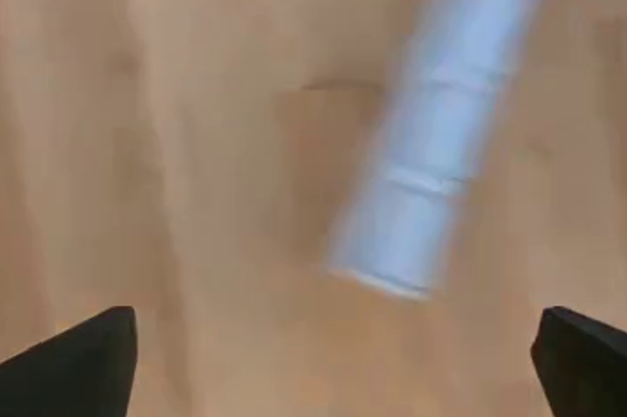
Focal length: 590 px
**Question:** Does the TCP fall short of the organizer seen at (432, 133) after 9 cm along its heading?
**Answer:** Yes

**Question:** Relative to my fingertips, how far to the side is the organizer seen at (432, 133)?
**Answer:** 4.4 cm right

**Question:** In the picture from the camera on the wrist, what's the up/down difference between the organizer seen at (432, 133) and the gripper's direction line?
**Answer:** 1.4 cm up

